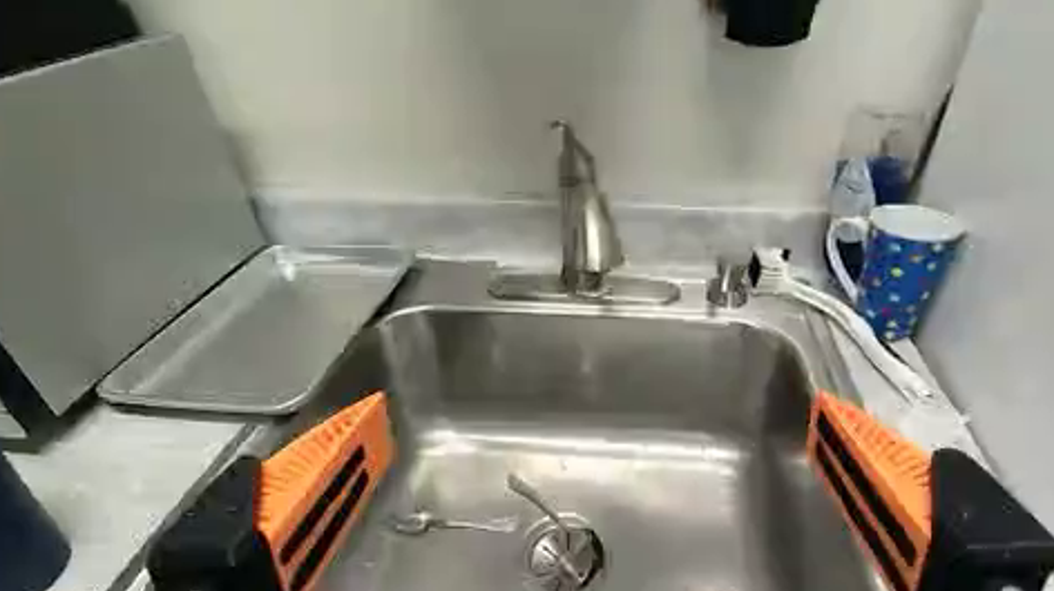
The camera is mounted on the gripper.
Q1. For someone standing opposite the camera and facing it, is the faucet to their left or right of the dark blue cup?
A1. right

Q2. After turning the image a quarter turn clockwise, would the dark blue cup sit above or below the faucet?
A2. below

